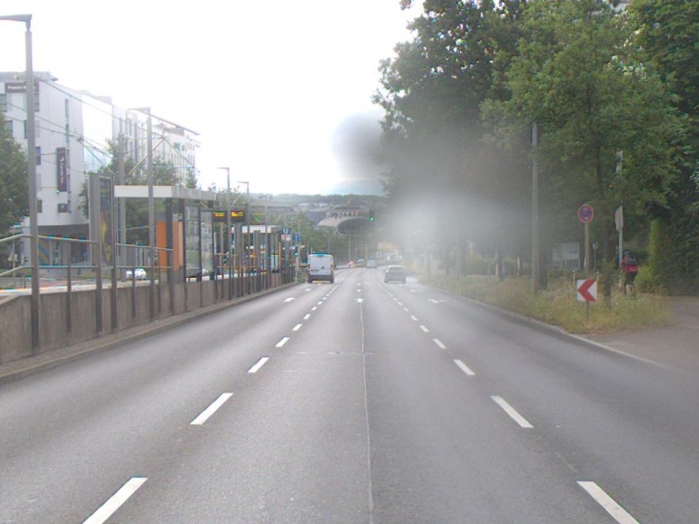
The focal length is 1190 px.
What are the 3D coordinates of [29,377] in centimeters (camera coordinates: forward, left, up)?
(1649, 440, -152)

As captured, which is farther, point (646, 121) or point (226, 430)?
point (646, 121)

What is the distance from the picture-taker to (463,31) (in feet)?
124

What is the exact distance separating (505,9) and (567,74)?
45.4 feet

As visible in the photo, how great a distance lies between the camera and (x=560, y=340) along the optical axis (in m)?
25.5

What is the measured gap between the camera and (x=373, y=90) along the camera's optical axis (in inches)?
1672

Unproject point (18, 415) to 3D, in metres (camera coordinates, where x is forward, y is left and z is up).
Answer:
(12.41, 3.43, -1.52)

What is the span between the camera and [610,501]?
800 centimetres

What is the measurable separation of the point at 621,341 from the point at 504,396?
10.9 meters

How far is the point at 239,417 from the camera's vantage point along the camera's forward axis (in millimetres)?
12205

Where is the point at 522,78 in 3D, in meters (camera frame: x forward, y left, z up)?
(30.48, -4.48, 4.52)

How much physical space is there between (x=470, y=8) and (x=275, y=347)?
746 inches

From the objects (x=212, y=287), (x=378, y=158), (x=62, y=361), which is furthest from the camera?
(x=378, y=158)

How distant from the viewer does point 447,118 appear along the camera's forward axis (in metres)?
44.3

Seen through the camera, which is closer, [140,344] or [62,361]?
[62,361]

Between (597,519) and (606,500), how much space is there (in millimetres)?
489

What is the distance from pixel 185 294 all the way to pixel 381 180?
38.8 meters

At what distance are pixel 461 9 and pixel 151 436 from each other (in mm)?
31383

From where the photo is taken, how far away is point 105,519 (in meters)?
7.34

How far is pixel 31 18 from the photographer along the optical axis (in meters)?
19.1

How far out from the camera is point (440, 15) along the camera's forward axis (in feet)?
123

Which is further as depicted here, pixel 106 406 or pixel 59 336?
pixel 59 336

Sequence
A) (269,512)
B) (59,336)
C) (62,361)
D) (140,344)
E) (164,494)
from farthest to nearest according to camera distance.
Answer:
(140,344)
(59,336)
(62,361)
(164,494)
(269,512)
